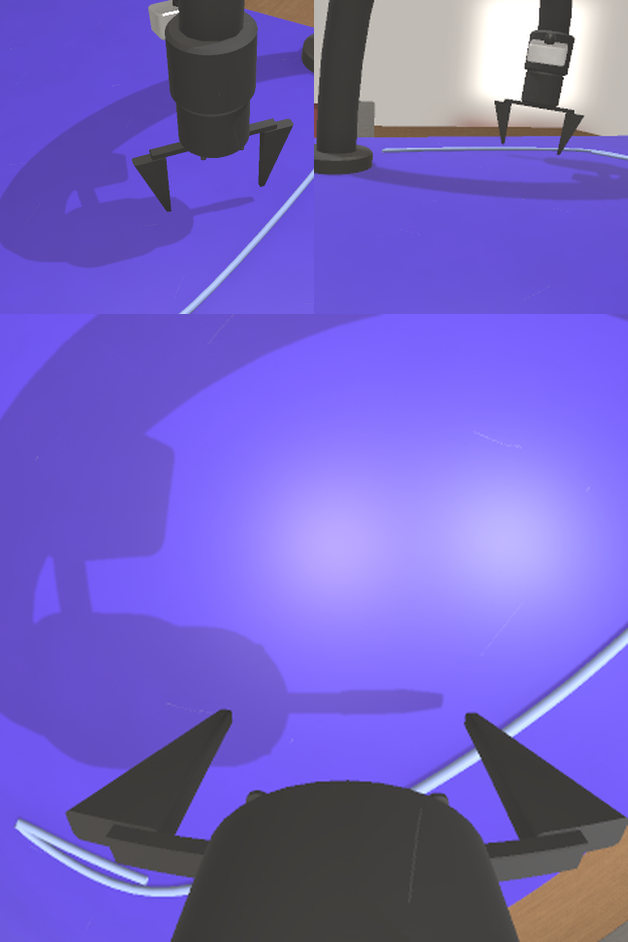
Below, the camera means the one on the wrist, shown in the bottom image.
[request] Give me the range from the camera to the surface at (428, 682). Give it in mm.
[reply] ~164 millimetres.
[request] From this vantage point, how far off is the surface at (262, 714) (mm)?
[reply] ~169 millimetres.
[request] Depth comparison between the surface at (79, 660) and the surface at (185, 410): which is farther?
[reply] The surface at (79, 660).
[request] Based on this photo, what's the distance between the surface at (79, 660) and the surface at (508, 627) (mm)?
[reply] ~184 millimetres.
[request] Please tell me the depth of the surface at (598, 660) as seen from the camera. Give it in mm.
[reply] ~155 millimetres.
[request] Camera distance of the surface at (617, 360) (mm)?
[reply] ~123 millimetres.
